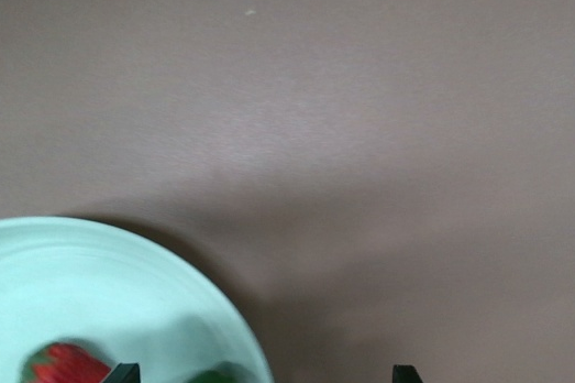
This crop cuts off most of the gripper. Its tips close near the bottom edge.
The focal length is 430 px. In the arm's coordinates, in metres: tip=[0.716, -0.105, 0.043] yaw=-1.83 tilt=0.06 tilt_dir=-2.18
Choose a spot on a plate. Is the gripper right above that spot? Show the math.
Plate: pixel (29, 282)
Spot straight below the gripper: (268, 328)
Offset right in the image ≈ -0.108 m
Offset up in the image ≈ 0.030 m
Image right, in the arm's axes = (cos(yaw), sin(yaw)) = (cos(-1.83), sin(-1.83)) = (-0.256, -0.967)
Image up, in the arm's axes = (-sin(yaw), cos(yaw)) = (0.967, -0.256)
Move = offset right × image right + offset up × image up = -0.108 × (-0.256, -0.967) + 0.030 × (0.967, -0.256) = (0.057, 0.097) m
Goal = tip + move = (0.716, -0.105) + (0.057, 0.097) = (0.773, -0.008) m
Distance to move = √(0.057² + 0.097²) = 0.113 m
Lined up (within 0.02 m)? 0.113 ≥ 0.02, so no
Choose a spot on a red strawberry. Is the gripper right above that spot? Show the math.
Red strawberry: pixel (61, 375)
Spot straight below the gripper: (268, 328)
Offset right in the image ≈ -0.091 m
Offset up in the image ≈ -0.009 m
Image right, in the arm's axes = (cos(yaw), sin(yaw)) = (cos(-1.83), sin(-1.83)) = (-0.256, -0.967)
Image up, in the arm's axes = (-sin(yaw), cos(yaw)) = (0.967, -0.256)
Move = offset right × image right + offset up × image up = -0.091 × (-0.256, -0.967) + (-0.009) × (0.967, -0.256) = (0.015, 0.090) m
Goal = tip + move = (0.716, -0.105) + (0.015, 0.090) = (0.731, -0.015) m
Distance to move = √(0.015² + 0.090²) = 0.091 m
Lined up (within 0.02 m)? 0.091 ≥ 0.02, so no
